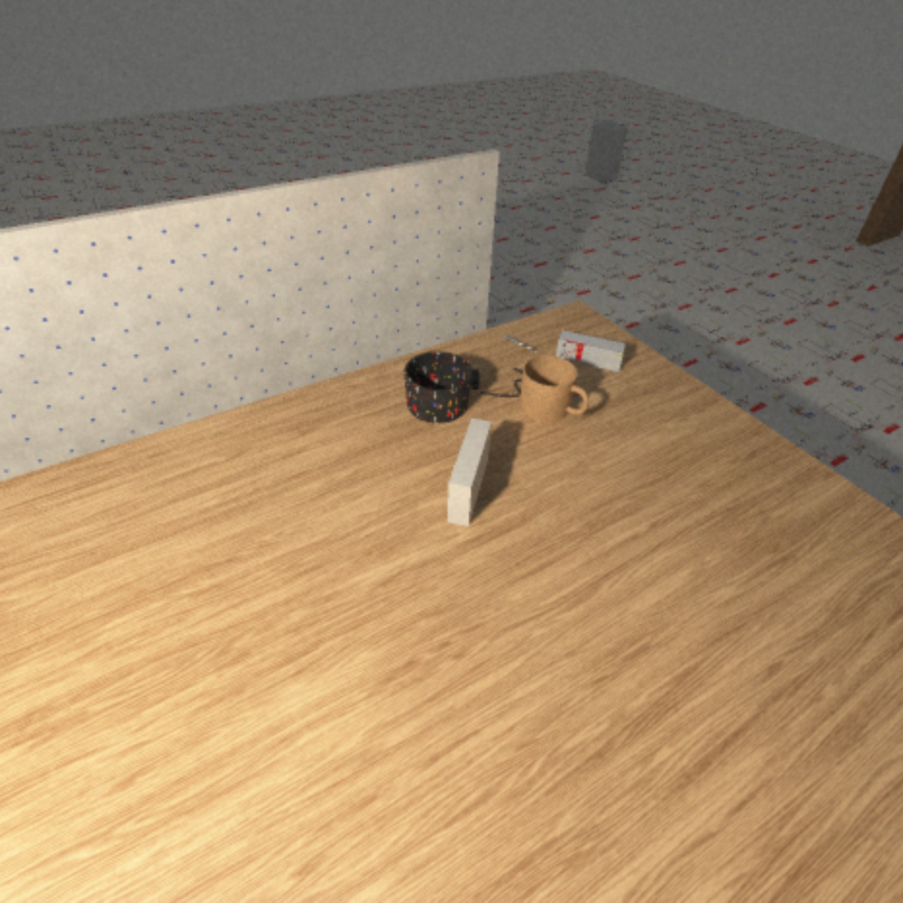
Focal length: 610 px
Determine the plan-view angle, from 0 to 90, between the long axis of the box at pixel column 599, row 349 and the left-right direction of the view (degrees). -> 19°
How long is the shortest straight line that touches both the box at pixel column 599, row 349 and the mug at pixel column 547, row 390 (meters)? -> 0.108m
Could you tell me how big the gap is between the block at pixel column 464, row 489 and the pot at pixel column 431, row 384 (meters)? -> 0.084m
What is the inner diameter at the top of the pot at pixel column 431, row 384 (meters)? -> 0.102m
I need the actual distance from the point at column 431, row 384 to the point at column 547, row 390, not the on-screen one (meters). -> 0.218m
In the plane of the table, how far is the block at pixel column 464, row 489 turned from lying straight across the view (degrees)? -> 76°
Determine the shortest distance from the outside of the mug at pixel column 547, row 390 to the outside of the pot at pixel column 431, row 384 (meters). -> 0.084m
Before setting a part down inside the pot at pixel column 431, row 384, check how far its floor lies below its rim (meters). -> 0.067m
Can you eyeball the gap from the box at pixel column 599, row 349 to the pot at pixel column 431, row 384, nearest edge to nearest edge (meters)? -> 0.209m
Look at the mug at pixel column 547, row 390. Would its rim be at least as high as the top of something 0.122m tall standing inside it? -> no
